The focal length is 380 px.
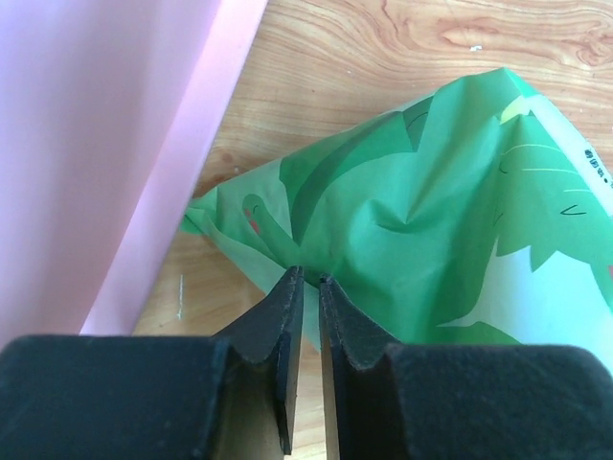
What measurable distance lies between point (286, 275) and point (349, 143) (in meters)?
0.059

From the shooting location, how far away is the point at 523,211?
0.416 ft

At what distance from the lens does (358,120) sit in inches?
8.44

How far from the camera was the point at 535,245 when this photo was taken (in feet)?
0.404

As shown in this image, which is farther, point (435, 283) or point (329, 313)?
point (435, 283)

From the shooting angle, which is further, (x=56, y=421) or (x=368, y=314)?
(x=368, y=314)

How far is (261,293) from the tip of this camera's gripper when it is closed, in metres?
0.057

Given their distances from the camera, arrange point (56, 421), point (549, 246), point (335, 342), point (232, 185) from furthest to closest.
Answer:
point (232, 185) > point (549, 246) > point (335, 342) > point (56, 421)

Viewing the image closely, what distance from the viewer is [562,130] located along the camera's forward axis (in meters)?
0.144

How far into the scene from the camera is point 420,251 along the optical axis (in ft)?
0.451

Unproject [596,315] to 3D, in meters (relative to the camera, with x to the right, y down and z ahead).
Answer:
(0.089, 0.026, 0.115)

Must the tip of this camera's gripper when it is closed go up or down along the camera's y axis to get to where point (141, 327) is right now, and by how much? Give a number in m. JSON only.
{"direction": "down", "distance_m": 0.026}

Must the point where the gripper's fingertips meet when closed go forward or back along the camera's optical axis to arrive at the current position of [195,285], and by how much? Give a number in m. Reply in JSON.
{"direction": "forward", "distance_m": 0.037}

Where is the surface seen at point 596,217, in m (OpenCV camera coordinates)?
(0.098, -0.006, 0.128)

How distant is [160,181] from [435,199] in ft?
0.302

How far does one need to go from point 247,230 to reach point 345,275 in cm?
4.6

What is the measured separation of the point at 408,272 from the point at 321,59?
0.433 ft

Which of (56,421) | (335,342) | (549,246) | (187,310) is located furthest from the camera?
(187,310)

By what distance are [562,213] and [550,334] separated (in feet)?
0.137

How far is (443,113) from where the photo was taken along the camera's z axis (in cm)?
14.3

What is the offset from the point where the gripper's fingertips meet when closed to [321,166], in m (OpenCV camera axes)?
(0.004, -0.045, 0.001)

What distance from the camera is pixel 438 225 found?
0.138m

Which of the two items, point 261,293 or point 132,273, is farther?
point 261,293

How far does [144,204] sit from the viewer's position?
0.100 metres

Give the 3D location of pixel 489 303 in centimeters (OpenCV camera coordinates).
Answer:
(6.0, 2.3, 12.5)

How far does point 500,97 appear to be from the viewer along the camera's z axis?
0.139 metres

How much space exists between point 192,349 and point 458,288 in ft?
0.389
